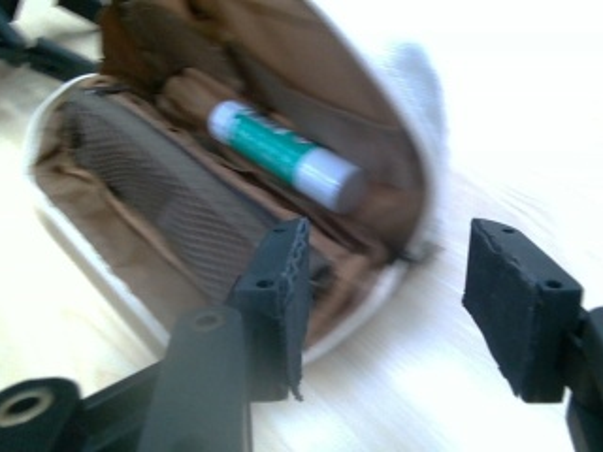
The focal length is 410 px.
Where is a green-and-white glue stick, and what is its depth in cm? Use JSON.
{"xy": [323, 174], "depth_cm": 16.9}
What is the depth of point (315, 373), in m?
0.17
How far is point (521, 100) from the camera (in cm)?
26.9
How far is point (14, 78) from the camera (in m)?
0.32
